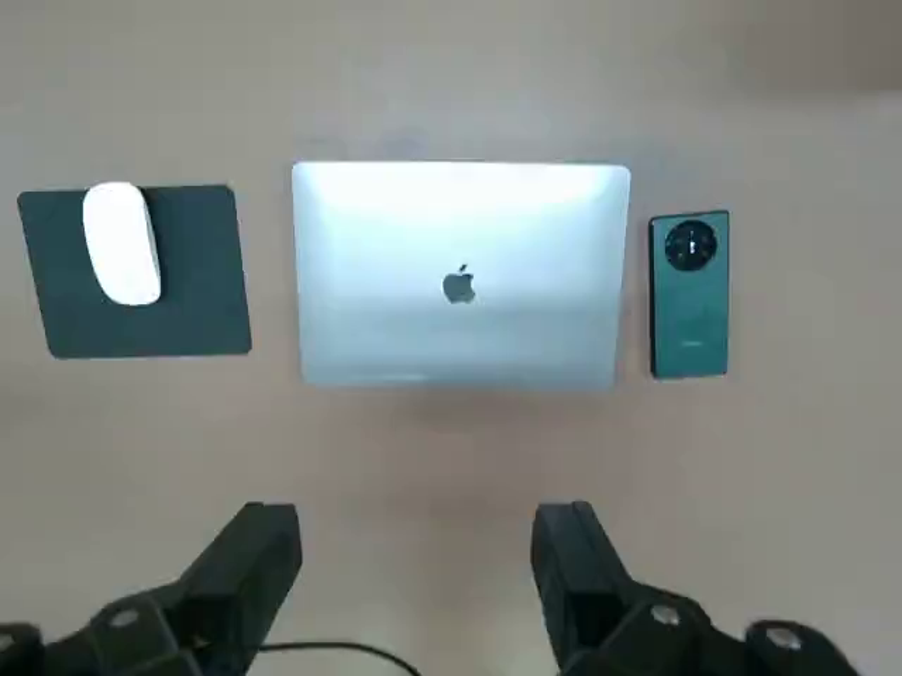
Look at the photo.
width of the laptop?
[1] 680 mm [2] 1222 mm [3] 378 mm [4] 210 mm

4

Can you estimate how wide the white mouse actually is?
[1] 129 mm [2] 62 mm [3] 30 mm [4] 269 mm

2

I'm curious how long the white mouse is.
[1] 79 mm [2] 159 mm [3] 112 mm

3

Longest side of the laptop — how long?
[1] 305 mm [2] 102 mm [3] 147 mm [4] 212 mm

1

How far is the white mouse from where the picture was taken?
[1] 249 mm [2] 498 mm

2

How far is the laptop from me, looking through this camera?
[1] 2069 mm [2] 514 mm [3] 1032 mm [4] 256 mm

2

